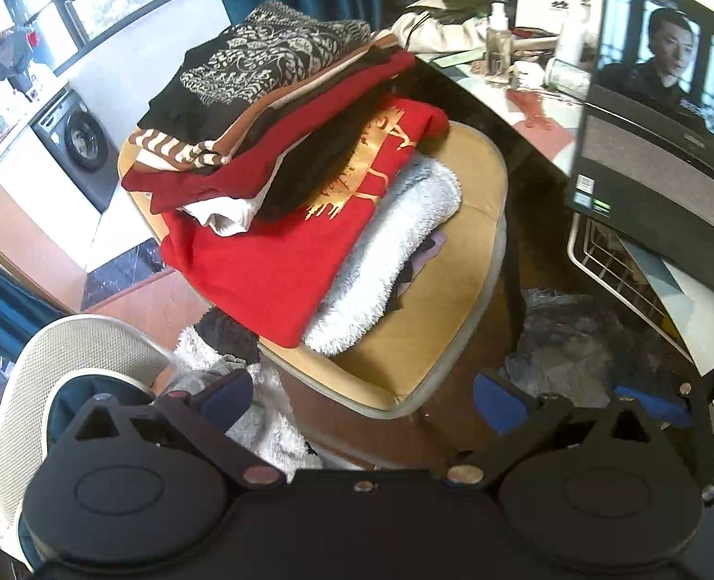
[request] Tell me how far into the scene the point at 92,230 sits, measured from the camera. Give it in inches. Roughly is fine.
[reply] ~62 in
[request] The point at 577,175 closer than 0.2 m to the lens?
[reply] No
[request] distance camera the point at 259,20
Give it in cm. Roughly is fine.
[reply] ~35 cm
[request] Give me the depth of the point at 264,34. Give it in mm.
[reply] ~321 mm
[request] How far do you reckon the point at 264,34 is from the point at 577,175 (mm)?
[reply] ~376 mm
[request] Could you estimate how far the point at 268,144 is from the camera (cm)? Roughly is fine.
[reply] ~27 cm
